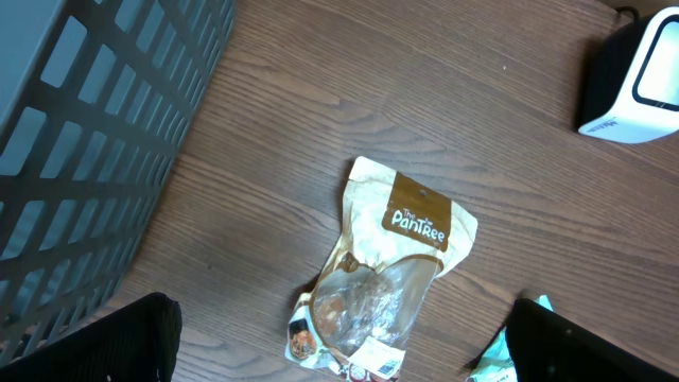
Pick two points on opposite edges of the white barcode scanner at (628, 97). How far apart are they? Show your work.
True size ≈ 13.0 cm
Edge pixels: (628, 24), (628, 142)
Apparent size = 142 − 24 = 118 px
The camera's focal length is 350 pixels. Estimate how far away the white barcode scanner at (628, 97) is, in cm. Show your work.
Depth = focal length × true size / apparent size = 350 × 13.0 / 118 = 38.6 cm
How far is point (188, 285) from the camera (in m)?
0.352
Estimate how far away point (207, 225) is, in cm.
35.6
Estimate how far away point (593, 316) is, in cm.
40.7
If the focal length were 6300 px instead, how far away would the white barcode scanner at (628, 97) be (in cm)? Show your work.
Depth = focal length × true size / apparent size = 6300 × 13.0 / 118 = 694.1 cm
